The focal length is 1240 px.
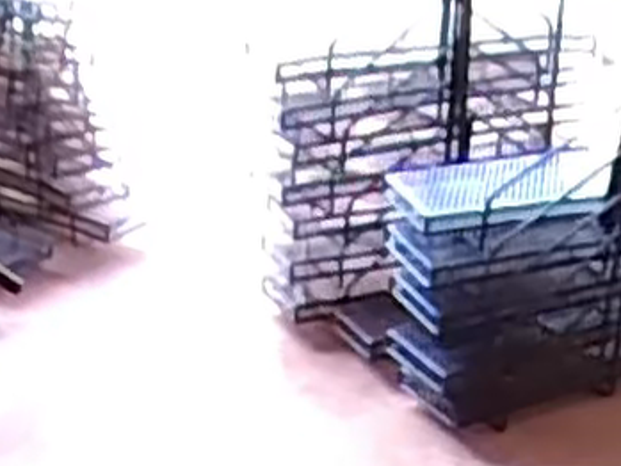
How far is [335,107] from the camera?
1.852 m

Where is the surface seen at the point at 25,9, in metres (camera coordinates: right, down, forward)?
(-0.467, -0.366, 2.018)

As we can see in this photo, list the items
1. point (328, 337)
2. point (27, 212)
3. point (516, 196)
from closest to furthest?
point (516, 196) → point (328, 337) → point (27, 212)

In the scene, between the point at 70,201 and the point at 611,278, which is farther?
the point at 70,201

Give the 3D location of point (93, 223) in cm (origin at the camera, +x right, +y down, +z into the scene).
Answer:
(-37.3, -1.7, 210.9)

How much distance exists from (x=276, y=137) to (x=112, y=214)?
39.4 centimetres

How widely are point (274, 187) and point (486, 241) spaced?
36.7cm

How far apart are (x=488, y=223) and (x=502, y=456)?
1.071 feet

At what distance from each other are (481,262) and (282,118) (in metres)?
0.370

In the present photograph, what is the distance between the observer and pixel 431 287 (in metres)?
1.715

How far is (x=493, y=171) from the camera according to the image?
6.503 feet

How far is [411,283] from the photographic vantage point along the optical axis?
1.791 metres

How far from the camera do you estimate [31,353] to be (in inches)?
74.66

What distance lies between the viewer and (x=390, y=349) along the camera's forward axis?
1763mm

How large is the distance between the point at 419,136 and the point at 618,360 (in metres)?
0.459

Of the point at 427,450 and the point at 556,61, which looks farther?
the point at 556,61

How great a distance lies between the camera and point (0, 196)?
2074 mm

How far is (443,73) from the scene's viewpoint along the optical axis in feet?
6.291

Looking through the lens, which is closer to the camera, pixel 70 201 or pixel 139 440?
pixel 139 440

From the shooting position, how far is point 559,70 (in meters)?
2.080

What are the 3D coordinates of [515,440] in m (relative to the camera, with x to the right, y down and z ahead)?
(0.288, 0.293, 1.751)

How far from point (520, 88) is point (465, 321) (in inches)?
18.60

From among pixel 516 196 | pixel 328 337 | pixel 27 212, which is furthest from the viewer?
pixel 27 212
